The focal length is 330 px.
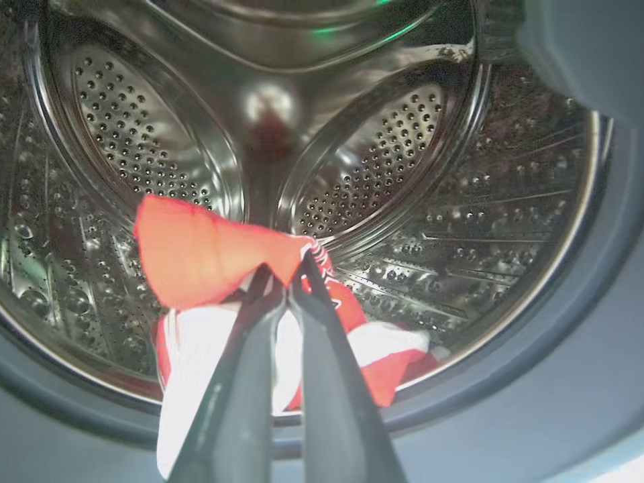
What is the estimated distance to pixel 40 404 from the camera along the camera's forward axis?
0.162 metres

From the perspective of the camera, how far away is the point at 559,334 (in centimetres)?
19.9

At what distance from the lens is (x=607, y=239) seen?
17.1cm

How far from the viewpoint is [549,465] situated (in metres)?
0.184

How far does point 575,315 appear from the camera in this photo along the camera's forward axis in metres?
0.191

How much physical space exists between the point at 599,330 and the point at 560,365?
0.100 feet

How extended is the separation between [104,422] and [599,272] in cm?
29.0

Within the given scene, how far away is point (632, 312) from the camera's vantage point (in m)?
0.159

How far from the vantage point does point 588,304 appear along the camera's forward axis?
7.19 inches

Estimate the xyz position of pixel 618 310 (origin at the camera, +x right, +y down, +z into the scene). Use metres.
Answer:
(0.143, 0.033, 0.167)

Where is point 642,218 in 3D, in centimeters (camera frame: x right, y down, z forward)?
(13.9, -1.0, 15.0)

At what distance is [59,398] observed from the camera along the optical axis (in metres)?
0.173

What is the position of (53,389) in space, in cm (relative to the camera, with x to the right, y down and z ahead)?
(-15.0, 8.3, 17.1)

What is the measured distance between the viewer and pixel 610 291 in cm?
17.1
